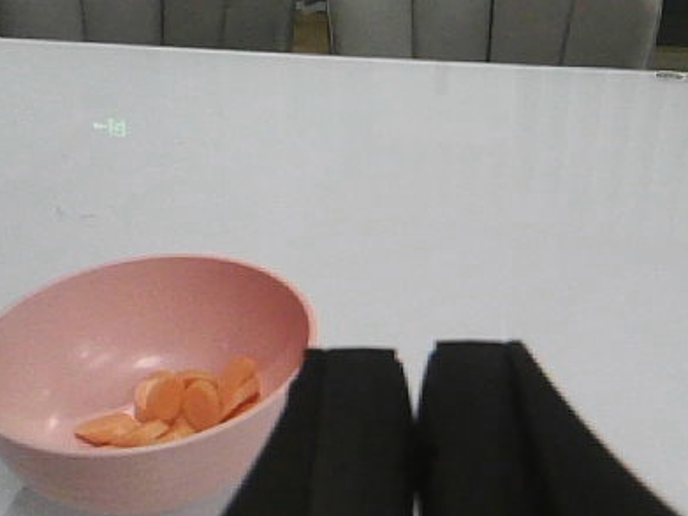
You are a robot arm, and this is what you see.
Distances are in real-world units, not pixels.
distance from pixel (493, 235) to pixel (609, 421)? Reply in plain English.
Going straight from pixel (493, 235) to pixel (609, 421) covers 18.2 cm.
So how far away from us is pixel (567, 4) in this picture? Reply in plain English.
In this image, the depth of pixel (567, 4) is roughly 123.9 cm.
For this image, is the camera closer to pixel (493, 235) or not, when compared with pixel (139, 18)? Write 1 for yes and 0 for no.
1
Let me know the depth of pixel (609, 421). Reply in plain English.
The distance between the lens and pixel (609, 421) is 40.1 cm.
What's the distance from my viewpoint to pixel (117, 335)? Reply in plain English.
Relative to the camera, pixel (117, 335) sits at a depth of 41.6 cm.
